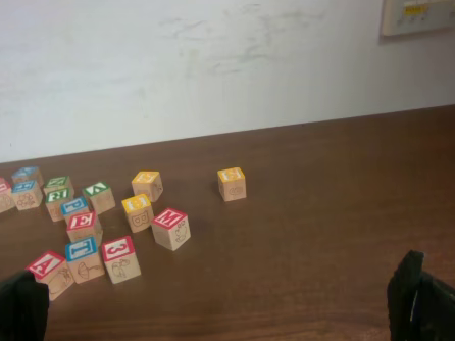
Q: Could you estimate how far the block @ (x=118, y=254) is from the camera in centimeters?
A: roughly 32.6 centimetres
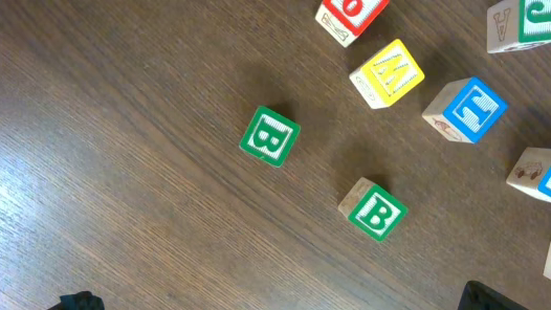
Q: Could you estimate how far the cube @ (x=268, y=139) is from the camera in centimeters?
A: roughly 21.7 centimetres
